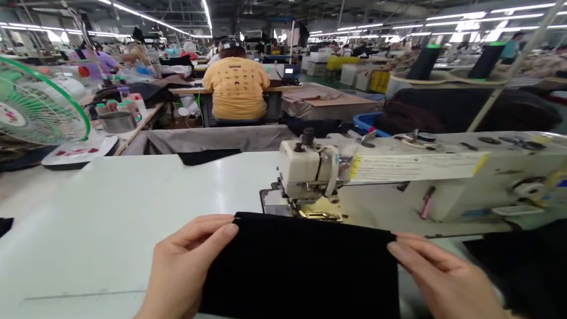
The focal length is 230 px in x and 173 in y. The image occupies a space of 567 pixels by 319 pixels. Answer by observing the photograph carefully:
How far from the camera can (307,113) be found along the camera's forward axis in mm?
1542

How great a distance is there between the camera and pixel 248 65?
1.440 metres

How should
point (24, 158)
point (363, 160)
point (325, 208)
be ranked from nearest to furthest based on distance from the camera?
point (363, 160) < point (325, 208) < point (24, 158)

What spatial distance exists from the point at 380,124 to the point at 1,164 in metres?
1.660

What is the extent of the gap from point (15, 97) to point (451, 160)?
3.056 ft

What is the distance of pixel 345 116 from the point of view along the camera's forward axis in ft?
5.233

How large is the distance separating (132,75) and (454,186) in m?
2.677

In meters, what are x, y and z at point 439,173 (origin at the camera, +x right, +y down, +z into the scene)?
(0.249, 0.028, 0.404)

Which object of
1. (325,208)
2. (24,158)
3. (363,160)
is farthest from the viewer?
(24,158)

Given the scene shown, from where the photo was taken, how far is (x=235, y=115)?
1.564 m

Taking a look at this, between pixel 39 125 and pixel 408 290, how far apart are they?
3.044 ft

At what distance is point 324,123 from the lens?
3.936ft

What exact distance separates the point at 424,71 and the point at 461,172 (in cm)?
38.9

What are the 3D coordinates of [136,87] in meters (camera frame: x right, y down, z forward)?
(-0.895, -0.575, 1.221)

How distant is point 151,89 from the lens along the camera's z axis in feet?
4.170

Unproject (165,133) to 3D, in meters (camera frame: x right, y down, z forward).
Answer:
(-0.560, -0.164, 0.992)

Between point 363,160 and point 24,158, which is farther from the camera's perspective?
point 24,158

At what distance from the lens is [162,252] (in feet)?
0.765

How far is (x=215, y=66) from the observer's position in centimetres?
144.4

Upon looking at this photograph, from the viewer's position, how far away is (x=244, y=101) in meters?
1.488

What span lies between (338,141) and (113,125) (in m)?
1.039

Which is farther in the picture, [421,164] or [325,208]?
[325,208]
